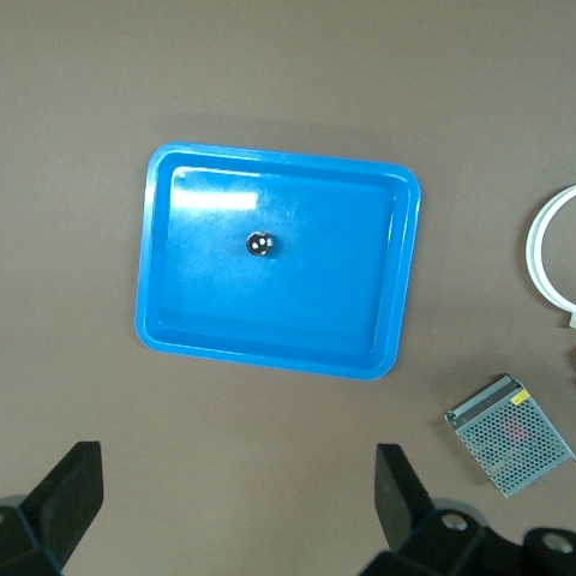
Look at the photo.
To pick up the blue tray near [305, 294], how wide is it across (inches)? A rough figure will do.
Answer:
13 inches
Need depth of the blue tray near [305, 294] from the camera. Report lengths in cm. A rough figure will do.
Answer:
60 centimeters
